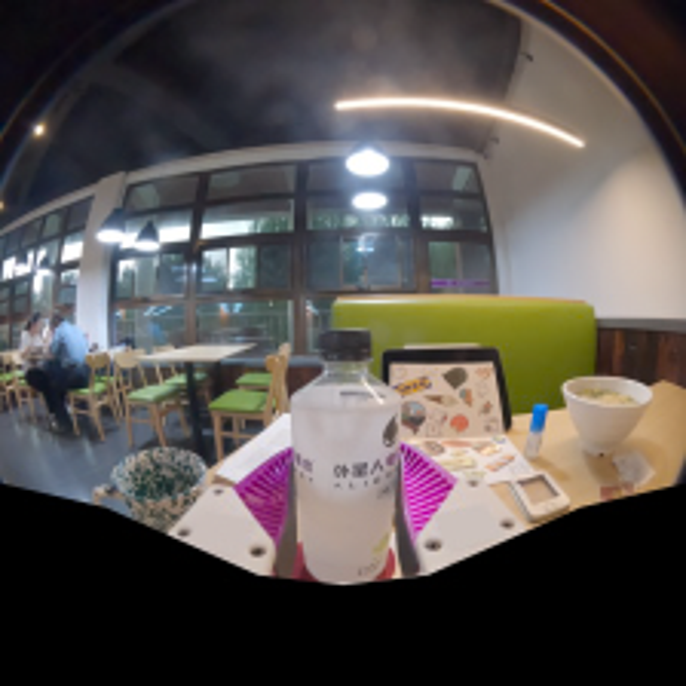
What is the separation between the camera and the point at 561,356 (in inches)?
42.01

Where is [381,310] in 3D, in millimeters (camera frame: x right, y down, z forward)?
(184, -155, 1335)

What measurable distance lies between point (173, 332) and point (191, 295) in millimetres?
541

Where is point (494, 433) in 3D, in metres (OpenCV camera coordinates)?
(0.356, 0.218, 0.536)

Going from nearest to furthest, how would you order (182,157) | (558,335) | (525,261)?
(558,335)
(525,261)
(182,157)

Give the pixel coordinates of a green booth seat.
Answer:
(491, 332)

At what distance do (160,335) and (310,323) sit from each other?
2.044 meters

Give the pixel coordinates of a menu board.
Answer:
(448, 393)

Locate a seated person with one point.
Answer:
(56, 362)

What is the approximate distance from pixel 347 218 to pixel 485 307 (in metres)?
2.263

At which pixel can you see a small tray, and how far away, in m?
[528, 488], 0.289 m

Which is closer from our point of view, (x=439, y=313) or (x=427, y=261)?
(x=439, y=313)

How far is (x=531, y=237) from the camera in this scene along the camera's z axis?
1.467 meters

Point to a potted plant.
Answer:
(157, 479)

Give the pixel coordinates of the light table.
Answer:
(659, 436)

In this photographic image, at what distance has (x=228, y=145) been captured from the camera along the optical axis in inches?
92.97

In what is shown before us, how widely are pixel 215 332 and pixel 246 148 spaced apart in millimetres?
2313

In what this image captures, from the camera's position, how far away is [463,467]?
412mm

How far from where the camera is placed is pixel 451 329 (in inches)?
49.22

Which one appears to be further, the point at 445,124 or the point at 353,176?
the point at 353,176

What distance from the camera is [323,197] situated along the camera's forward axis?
2.911m

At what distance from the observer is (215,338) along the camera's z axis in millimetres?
2987

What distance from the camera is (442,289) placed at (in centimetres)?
297.7
